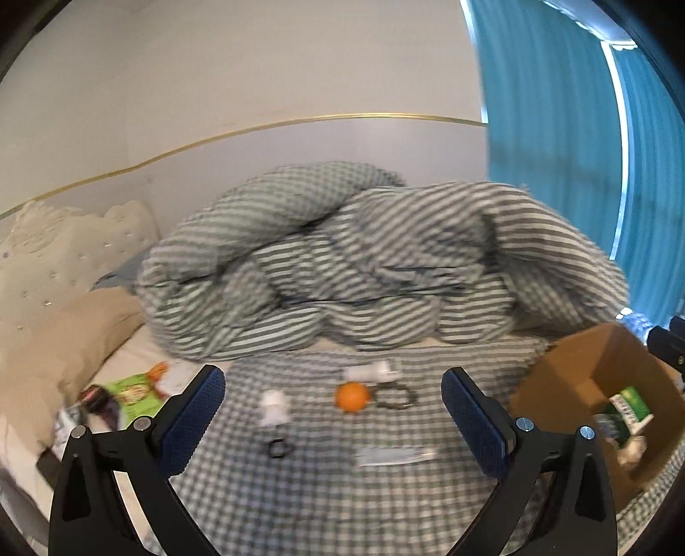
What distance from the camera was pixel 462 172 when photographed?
3.788 feet

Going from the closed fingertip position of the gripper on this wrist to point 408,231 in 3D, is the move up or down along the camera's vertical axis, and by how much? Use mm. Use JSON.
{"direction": "up", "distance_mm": 146}

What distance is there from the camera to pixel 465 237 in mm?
435

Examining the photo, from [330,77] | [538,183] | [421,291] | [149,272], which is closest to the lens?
[149,272]

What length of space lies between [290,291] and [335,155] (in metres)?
0.909

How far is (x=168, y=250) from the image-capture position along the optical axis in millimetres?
402

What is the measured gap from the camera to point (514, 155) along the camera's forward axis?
1106 millimetres

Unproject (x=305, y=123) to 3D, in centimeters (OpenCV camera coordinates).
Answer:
(-13.2, -83.1, 110.3)

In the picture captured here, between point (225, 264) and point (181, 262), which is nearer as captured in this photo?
point (181, 262)

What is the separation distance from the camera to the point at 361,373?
468 millimetres

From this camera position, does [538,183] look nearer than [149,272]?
No

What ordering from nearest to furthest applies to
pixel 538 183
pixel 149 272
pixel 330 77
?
pixel 149 272 < pixel 330 77 < pixel 538 183

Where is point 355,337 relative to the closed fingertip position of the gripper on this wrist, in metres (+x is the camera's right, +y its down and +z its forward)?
(0.047, 0.059, 0.418)

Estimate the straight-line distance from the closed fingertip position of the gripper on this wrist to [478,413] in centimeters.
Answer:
7.6

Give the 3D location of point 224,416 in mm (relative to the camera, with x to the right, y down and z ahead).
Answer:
(-197, 225, 413)

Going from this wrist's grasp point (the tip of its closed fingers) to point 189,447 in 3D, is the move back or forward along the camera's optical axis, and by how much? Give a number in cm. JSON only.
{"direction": "back", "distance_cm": 5.9}

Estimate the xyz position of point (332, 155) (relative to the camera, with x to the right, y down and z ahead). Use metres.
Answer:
(-0.002, -0.676, 1.181)

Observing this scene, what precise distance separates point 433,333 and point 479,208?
0.968 feet

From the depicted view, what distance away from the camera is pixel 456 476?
0.282m

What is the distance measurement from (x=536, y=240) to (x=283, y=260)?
1.646 ft

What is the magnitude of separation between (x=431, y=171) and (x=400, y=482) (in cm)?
131.2

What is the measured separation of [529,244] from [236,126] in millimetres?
1368

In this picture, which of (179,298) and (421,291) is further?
(421,291)

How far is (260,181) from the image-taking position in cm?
47.5

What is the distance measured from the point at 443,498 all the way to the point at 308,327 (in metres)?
0.411

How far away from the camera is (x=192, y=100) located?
1.010 meters

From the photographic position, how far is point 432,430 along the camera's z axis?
0.367m
